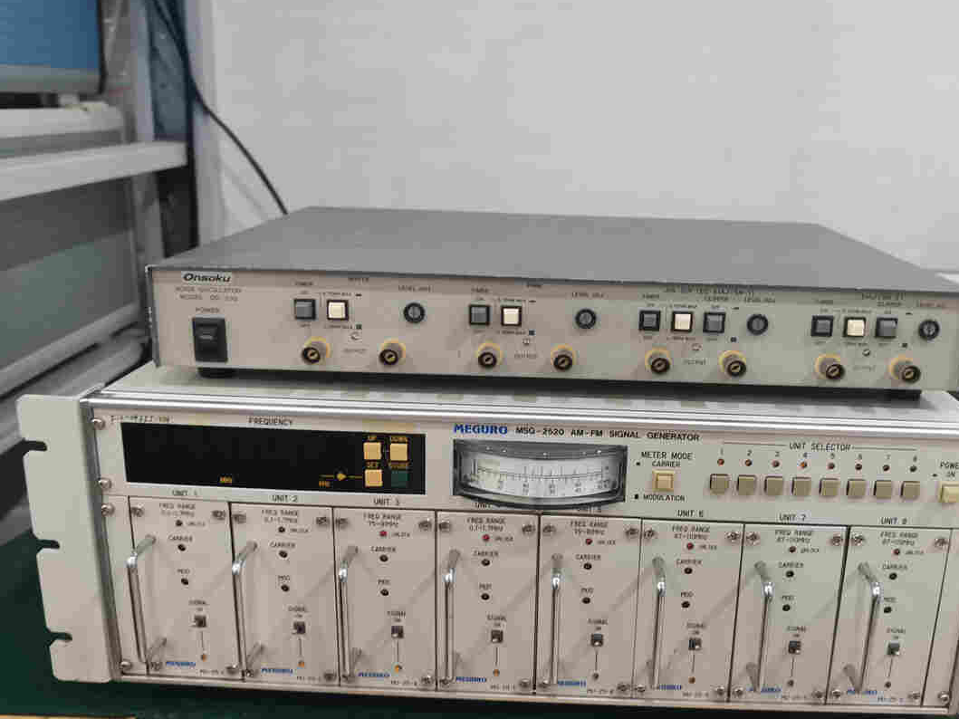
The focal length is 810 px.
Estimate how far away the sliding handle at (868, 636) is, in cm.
38.3
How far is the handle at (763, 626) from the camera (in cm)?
38.3
